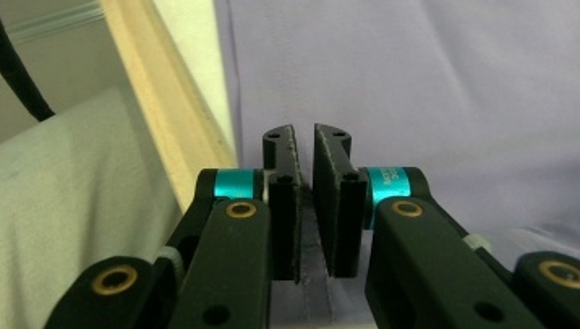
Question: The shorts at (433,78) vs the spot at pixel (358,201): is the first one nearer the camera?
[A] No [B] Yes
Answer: [A]

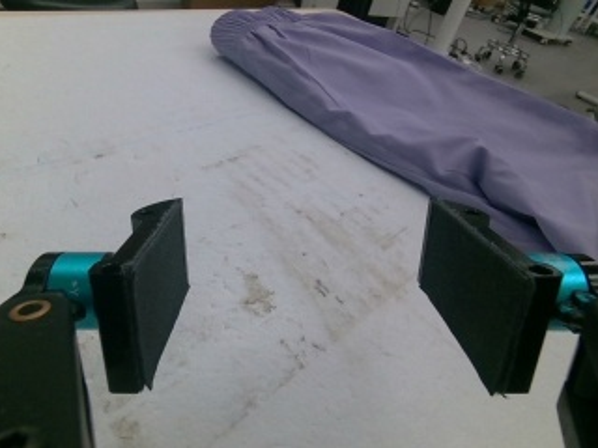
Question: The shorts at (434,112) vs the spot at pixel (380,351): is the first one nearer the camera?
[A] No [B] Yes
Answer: [A]

